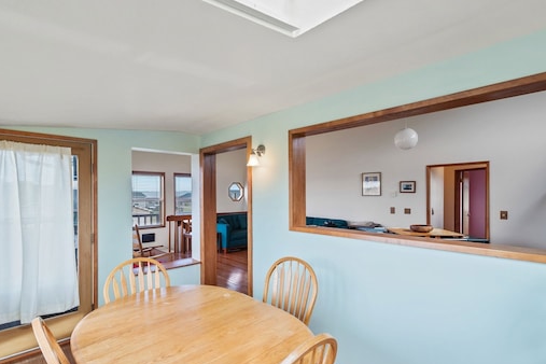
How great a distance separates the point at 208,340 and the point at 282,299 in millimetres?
855

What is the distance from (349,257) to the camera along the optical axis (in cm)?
228

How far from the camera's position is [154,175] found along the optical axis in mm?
6695

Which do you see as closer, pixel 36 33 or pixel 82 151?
pixel 36 33

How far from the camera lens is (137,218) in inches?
255

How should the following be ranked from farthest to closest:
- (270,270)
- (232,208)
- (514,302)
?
(232,208) > (270,270) > (514,302)

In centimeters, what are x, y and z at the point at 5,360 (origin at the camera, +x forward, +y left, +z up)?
(229, 237, -158)

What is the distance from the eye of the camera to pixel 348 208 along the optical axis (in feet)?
19.6

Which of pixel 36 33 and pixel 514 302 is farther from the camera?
pixel 514 302

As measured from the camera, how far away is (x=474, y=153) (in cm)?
459

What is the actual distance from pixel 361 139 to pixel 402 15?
4.65 metres

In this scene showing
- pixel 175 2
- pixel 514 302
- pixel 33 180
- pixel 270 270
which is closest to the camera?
pixel 175 2

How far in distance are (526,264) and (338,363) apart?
1.52 metres

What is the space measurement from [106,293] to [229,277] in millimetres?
3243

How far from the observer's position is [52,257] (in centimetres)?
253

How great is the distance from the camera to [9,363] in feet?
7.48

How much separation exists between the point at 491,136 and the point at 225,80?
4304 mm

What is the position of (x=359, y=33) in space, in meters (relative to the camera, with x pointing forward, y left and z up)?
(1.46, -0.41, 0.72)

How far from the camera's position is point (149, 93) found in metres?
2.01

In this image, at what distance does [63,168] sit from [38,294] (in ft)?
3.91

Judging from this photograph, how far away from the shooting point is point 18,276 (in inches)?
92.4

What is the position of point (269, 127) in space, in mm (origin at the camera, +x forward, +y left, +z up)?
(2935, 45, 546)

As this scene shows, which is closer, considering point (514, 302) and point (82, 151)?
point (514, 302)
